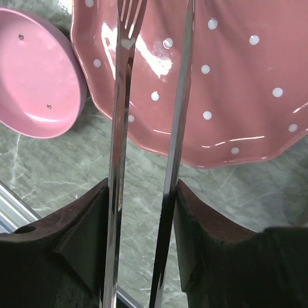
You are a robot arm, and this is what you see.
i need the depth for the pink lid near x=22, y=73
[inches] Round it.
9 in.
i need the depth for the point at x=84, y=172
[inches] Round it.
11 in.
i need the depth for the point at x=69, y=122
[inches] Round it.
9 in.
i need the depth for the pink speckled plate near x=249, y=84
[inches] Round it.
7 in.
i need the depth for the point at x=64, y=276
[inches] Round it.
3 in.
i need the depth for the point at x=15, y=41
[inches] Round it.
9 in.
